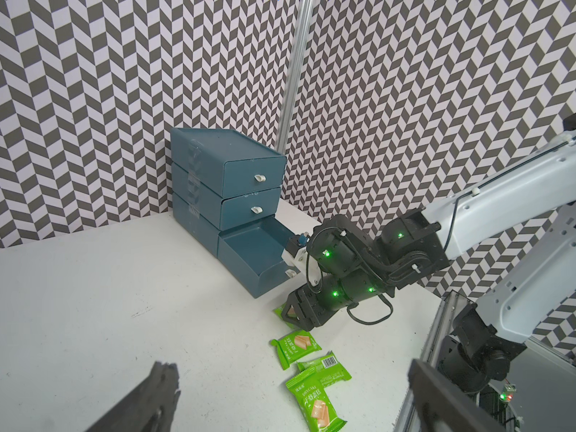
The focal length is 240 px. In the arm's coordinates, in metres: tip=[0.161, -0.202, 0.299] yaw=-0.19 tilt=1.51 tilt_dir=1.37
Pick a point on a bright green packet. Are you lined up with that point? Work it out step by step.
Bright green packet: pixel (297, 344)
Where the gripper would land if it went straight down: below the image
Gap right in the image ≈ 0.094 m
Gap up in the image ≈ 0.220 m
Image right, in the arm's axes = (cos(yaw), sin(yaw)) = (cos(-0.19), sin(-0.19)) = (0.982, -0.189)
Image up, in the arm's axes = (-sin(yaw), cos(yaw)) = (0.189, 0.982)
Move = gap right * image right + gap up * image up = 0.094 * (0.982, -0.189) + 0.220 * (0.189, 0.982) = (0.134, 0.198) m
Goal = tip + move = (0.161, -0.202) + (0.134, 0.198) = (0.295, -0.004) m
Distance to move = sqrt(0.134^2 + 0.198^2) = 0.239 m
Lined up (within 0.02 m)? 0.239 >= 0.02, so no
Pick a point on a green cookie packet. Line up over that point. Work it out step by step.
Green cookie packet: pixel (331, 372)
Where the gripper would land if it went straight down: below the image
Gap right in the image ≈ 0.149 m
Gap up in the image ≈ 0.180 m
Image right, in the arm's axes = (cos(yaw), sin(yaw)) = (cos(-0.19), sin(-0.19)) = (0.982, -0.189)
Image up, in the arm's axes = (-sin(yaw), cos(yaw)) = (0.189, 0.982)
Move = gap right * image right + gap up * image up = 0.149 * (0.982, -0.189) + 0.180 * (0.189, 0.982) = (0.180, 0.149) m
Goal = tip + move = (0.161, -0.202) + (0.180, 0.149) = (0.341, -0.053) m
Distance to move = sqrt(0.180^2 + 0.149^2) = 0.234 m
Already lined up (within 0.02 m)? 0.234 >= 0.02, so no
